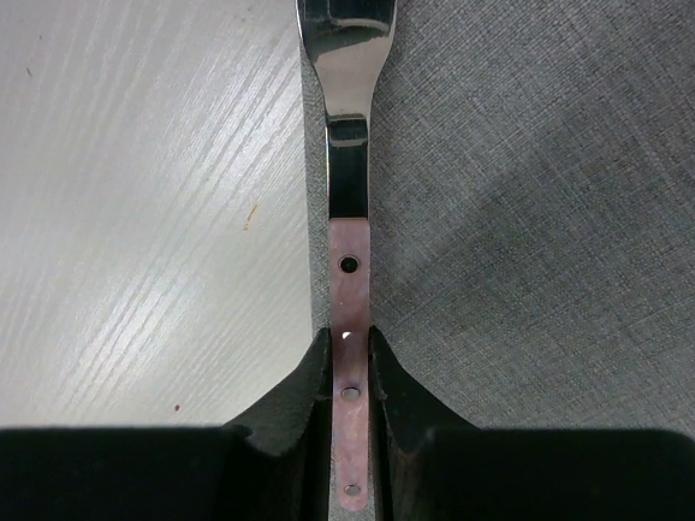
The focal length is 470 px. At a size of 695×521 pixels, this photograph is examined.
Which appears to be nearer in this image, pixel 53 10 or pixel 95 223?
pixel 53 10

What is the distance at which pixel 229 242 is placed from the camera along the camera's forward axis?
160 mm

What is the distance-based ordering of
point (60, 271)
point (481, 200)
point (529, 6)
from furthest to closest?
point (60, 271) → point (481, 200) → point (529, 6)

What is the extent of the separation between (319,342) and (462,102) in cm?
7.3

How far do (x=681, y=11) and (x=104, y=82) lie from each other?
158 millimetres

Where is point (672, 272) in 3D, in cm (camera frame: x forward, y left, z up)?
(12.9, -9.2, -0.3)

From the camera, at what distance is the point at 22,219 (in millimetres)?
177

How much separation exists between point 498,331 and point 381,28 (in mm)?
95

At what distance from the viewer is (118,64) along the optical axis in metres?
0.143

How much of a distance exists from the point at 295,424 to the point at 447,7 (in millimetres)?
103

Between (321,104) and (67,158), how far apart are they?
0.093 meters

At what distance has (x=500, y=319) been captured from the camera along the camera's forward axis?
0.482ft

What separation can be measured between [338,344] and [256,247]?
0.185 feet

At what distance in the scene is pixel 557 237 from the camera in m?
0.132

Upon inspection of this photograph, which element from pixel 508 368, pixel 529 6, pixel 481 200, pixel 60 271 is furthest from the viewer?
pixel 60 271

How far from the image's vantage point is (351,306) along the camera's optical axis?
0.447ft

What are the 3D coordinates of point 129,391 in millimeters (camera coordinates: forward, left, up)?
(202, 94, -56)

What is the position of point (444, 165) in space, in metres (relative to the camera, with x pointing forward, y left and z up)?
(0.131, -0.027, 0.026)

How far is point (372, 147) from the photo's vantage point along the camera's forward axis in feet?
0.434

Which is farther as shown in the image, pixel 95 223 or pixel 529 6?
pixel 95 223

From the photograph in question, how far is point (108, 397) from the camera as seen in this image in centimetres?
20.7

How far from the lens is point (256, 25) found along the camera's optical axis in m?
0.130

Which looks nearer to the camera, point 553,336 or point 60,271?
point 553,336
